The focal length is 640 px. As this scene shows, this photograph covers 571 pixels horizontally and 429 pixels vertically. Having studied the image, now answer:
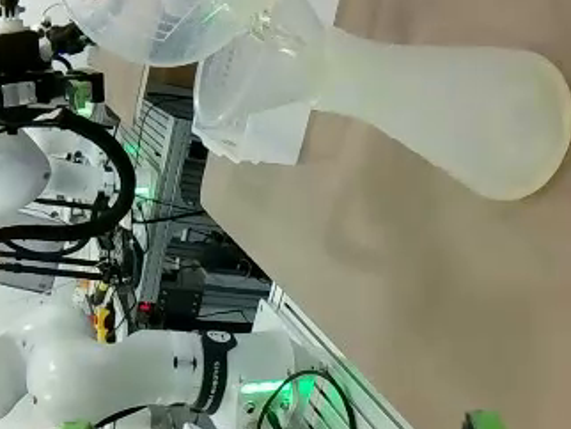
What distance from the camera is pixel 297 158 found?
2.431 feet

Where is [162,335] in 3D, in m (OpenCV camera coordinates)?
(-0.176, 0.173, 0.899)

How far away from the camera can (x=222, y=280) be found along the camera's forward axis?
2.226 metres

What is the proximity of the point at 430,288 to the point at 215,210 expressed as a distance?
1.728 feet

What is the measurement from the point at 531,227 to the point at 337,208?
26.2cm

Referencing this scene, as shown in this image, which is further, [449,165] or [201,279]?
[201,279]

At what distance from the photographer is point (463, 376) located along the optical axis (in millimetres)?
445

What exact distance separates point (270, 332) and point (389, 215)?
466mm

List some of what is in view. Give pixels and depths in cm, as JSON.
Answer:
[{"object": "flask", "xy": [461, 119], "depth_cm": 36.2}]

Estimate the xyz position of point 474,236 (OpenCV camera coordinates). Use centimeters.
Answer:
(13.9, 1.5, 46.2)

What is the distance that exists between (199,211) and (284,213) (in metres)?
1.337

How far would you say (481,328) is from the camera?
1.442 feet

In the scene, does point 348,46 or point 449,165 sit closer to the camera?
point 348,46

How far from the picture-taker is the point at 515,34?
1.467ft

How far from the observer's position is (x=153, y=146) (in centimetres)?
204.1

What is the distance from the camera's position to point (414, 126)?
0.366 m

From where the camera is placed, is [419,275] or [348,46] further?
[419,275]

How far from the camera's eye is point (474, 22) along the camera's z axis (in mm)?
489
